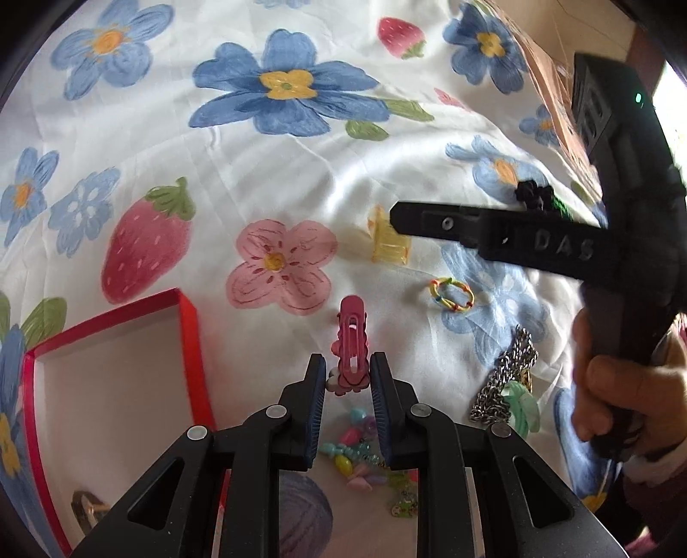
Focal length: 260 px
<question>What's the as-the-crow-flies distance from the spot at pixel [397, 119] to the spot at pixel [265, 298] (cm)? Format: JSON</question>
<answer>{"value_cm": 30}</answer>
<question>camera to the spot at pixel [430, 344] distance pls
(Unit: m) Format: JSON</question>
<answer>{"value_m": 0.16}</answer>
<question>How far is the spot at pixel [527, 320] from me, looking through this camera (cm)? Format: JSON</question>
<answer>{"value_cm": 18}</answer>
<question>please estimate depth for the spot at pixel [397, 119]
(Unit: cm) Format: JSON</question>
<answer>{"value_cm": 30}</answer>
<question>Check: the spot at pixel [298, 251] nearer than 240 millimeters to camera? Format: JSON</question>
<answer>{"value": true}</answer>
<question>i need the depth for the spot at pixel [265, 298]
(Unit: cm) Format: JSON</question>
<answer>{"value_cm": 16}</answer>
